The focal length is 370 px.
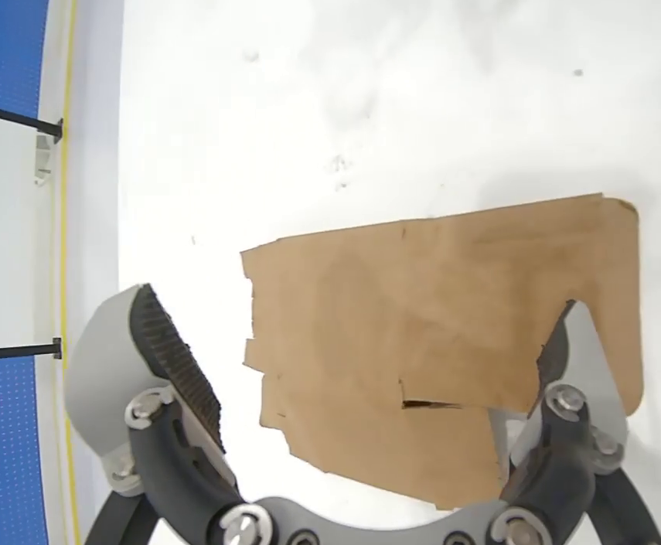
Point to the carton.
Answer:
(438, 308)

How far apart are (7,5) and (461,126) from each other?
3337 mm

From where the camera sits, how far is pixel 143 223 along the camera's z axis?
0.40 m

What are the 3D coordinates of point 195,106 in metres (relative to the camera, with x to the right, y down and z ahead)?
(-0.123, -0.151, 0.356)

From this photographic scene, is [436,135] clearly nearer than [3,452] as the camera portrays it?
Yes

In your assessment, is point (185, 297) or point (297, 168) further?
point (185, 297)

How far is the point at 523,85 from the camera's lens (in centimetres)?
17.5

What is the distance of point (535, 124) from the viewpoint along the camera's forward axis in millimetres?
171

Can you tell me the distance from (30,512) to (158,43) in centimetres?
280.3

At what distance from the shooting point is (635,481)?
0.440 feet

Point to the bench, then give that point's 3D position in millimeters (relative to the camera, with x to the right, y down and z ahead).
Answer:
[438,28], at (61, -139, 206)

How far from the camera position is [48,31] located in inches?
98.68

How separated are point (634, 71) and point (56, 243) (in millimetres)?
2918

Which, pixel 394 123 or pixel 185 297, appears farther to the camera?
pixel 185 297

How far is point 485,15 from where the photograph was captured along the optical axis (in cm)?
18.9

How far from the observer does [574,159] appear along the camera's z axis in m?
0.16

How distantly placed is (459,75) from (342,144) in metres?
0.08

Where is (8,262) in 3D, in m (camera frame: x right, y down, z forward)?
(-1.850, -0.058, 2.259)

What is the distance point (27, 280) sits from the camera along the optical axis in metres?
2.32
